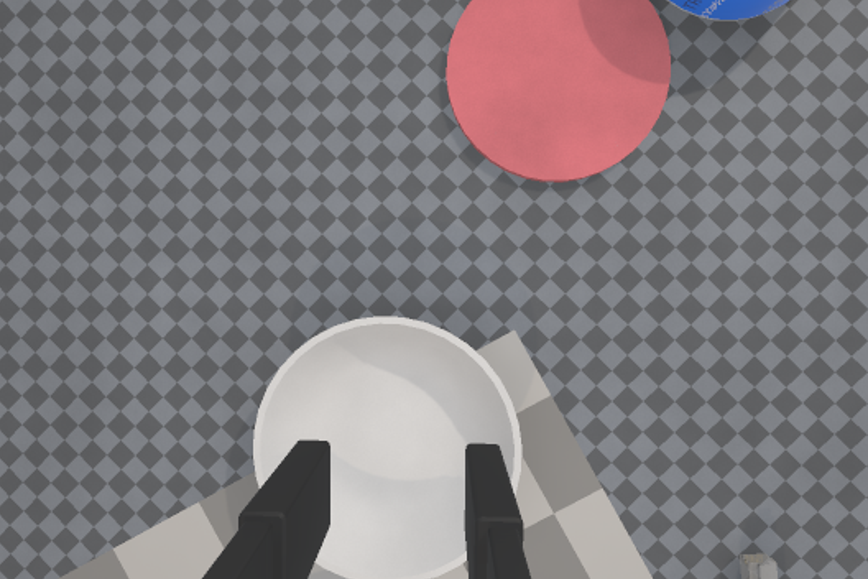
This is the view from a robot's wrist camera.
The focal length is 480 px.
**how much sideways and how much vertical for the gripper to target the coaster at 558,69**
6.1 centimeters to the right, then 13.7 centimeters up

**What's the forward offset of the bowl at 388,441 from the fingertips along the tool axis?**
10.2 centimeters

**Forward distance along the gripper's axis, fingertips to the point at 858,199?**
10.7 centimeters

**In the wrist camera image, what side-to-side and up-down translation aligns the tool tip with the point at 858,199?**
19.3 centimeters to the right, then 8.0 centimeters up

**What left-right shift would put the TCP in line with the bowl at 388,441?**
1.4 centimeters to the left

